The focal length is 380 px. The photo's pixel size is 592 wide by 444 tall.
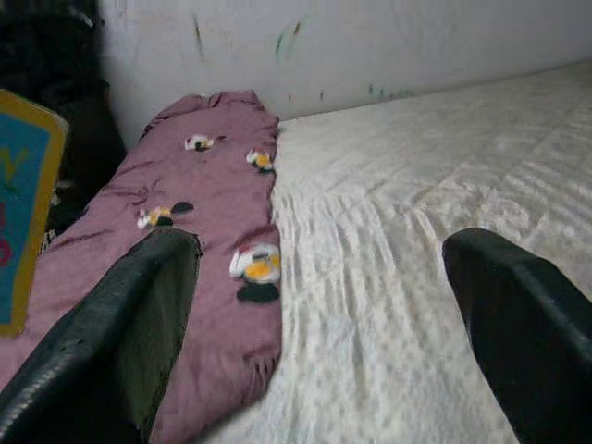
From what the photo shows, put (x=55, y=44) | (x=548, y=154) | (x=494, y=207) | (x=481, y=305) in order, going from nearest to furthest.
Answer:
(x=481, y=305)
(x=494, y=207)
(x=548, y=154)
(x=55, y=44)

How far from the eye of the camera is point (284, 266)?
0.560m

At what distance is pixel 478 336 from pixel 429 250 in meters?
0.470

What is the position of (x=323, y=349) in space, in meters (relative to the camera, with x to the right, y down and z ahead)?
(0.030, 0.142, 0.411)

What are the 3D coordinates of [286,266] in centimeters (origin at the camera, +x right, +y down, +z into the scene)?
(-1.4, 7.1, 55.9)

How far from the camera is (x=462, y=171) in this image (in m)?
0.739

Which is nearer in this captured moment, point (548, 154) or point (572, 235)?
point (572, 235)

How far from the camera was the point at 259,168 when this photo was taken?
91.1 centimetres

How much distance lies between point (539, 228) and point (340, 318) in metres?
0.321

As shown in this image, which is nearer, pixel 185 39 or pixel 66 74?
pixel 66 74

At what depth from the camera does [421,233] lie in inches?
22.60

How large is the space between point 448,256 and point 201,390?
31.6 cm

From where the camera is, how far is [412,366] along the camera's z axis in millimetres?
371

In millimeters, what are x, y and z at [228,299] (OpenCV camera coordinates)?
(-86, 103, 484)

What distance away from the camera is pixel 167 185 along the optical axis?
909mm

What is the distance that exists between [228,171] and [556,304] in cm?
88.7

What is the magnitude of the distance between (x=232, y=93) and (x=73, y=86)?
0.498 meters

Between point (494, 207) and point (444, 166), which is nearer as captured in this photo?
point (494, 207)

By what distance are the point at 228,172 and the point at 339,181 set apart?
0.911 ft

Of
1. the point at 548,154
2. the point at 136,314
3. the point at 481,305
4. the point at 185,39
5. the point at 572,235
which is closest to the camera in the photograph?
the point at 136,314

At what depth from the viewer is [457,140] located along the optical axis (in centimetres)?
89.0

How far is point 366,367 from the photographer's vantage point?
1.247ft

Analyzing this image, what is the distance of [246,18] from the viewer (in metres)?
1.276
